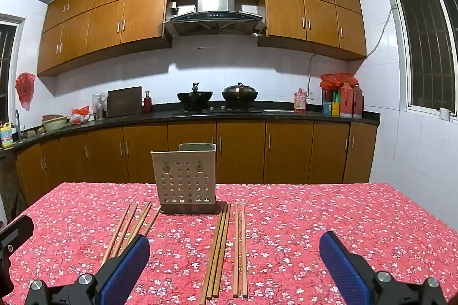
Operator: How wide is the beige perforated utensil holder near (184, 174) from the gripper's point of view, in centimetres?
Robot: 13.0 cm
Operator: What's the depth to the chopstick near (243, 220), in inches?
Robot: 16.7 in
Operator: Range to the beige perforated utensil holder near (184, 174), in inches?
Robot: 16.3 in
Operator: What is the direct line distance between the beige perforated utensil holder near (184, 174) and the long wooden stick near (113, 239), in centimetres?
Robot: 19.9 cm
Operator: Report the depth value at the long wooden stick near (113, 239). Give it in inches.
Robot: 12.7 in
